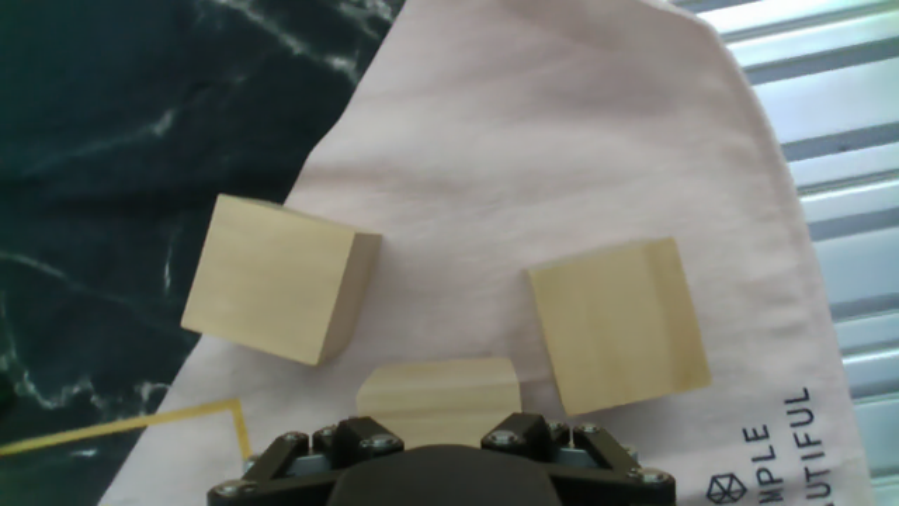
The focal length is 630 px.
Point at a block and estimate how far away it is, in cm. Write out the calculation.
Position in the image: (285, 269)
Edges: (201, 257), (362, 304)
Size in the image = √((362 - 201)² + (304 - 257)²) = 168 px
True size ≈ 7.5 cm
Distance from the camera = focal length · true size / size in the image = 630 · 7.5 / 168 = 28.1 cm
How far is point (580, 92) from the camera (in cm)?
30.9
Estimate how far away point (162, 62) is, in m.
0.327
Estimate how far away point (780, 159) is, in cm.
29.1
